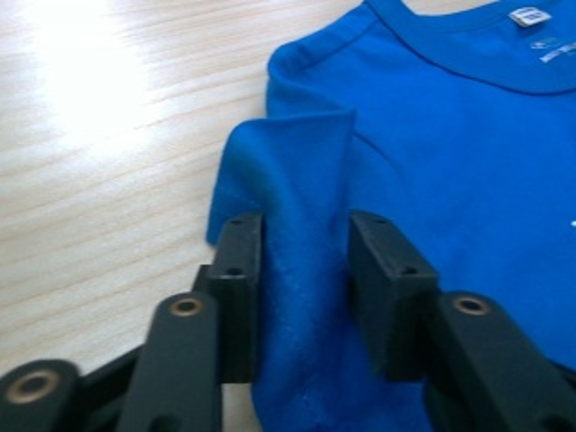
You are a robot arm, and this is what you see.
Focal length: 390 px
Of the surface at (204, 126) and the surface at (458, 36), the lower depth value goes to the surface at (204, 126).
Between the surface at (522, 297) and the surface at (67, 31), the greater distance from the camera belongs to the surface at (67, 31).
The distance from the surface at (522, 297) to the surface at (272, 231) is 6.4 centimeters.
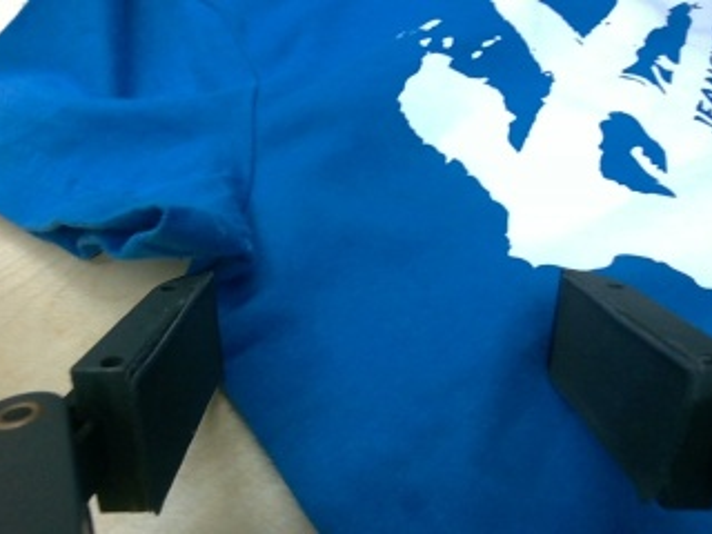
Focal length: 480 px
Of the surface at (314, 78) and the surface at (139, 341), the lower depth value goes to the surface at (139, 341).
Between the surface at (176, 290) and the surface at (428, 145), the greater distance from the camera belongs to the surface at (428, 145).
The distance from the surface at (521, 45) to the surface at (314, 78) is 6.5 centimeters.
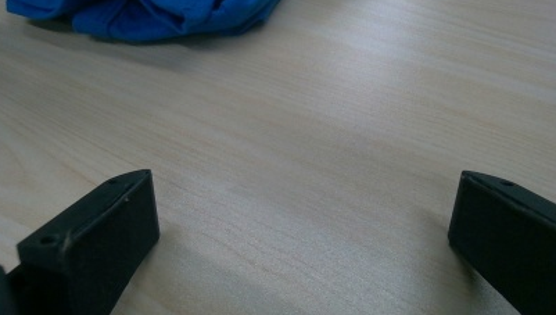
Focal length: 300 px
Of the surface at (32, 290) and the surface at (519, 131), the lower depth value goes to the surface at (32, 290).
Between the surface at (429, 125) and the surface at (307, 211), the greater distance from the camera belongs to the surface at (429, 125).
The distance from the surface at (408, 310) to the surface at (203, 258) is 6.1 centimeters.
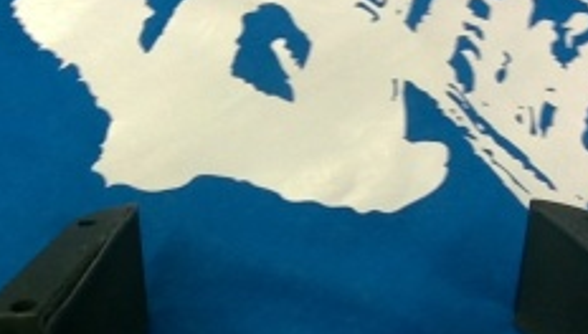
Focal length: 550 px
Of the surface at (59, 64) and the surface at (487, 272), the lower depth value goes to the surface at (487, 272).
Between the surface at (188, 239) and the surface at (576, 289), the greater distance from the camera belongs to the surface at (188, 239).
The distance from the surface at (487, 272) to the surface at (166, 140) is 7.1 centimeters.
